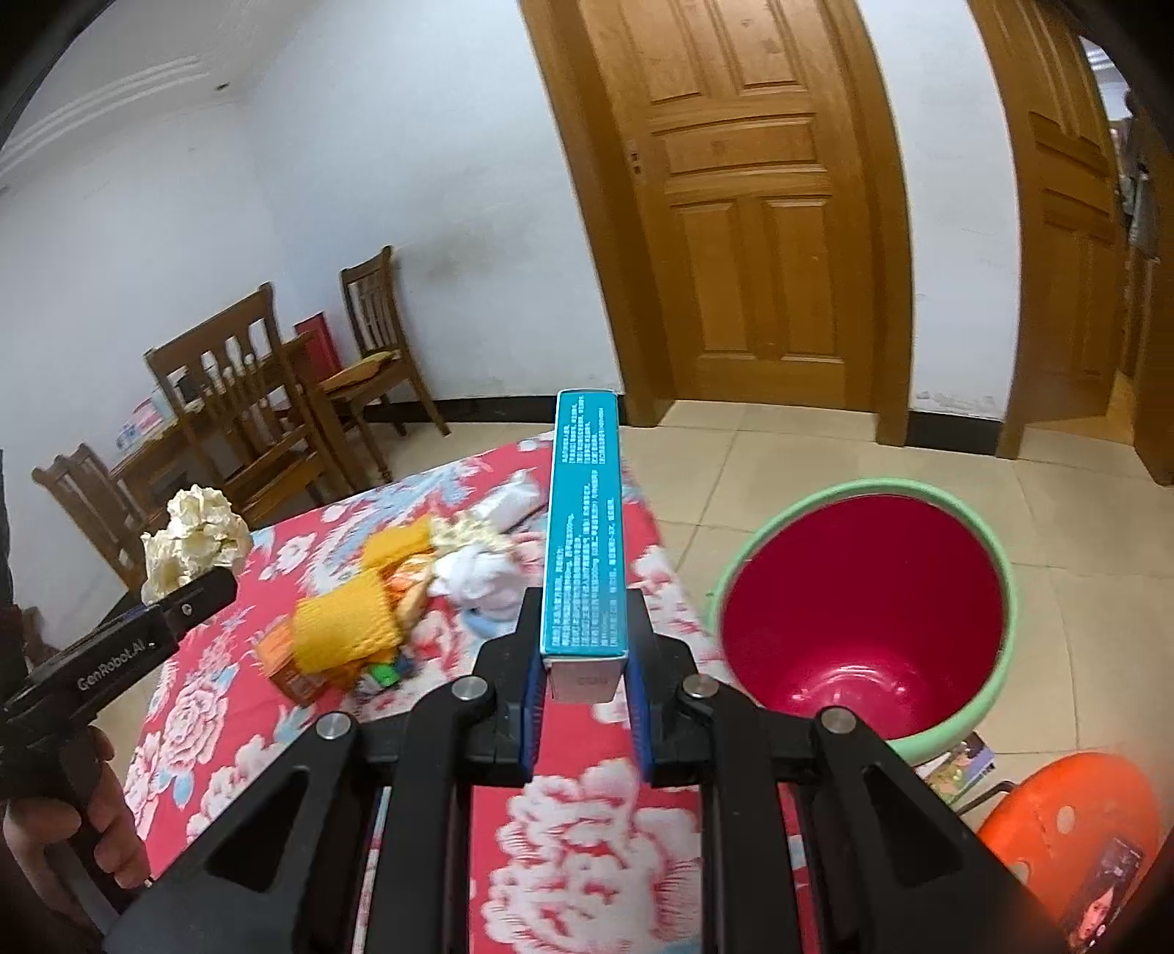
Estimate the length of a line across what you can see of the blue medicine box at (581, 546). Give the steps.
Real size ~ 1.8 cm
Edge pixels: (547, 546), (622, 546)
Size in pixels = 622 - 547 = 75 px
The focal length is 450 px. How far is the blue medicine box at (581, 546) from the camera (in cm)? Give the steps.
Distance = focal length * real size / size in pixels = 450 * 1.8 / 75 = 10.8 cm
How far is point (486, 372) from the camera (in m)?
1.87
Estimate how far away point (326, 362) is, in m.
2.14
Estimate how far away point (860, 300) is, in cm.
117.0
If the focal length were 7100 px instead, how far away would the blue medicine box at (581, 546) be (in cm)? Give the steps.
Distance = focal length * real size / size in pixels = 7100 * 1.8 / 75 = 170.4 cm
